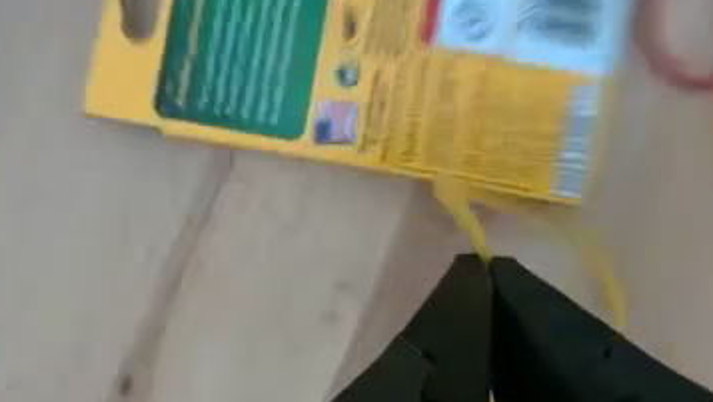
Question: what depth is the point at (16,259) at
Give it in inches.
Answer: approx. 6.4 in

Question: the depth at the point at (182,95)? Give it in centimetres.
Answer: approx. 14.4 cm

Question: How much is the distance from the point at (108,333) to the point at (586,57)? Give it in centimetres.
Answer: approx. 12.8 cm

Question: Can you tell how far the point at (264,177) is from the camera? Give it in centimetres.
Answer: approx. 15.6 cm

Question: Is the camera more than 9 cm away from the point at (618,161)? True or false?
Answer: true

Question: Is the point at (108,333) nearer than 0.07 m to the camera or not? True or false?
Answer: false

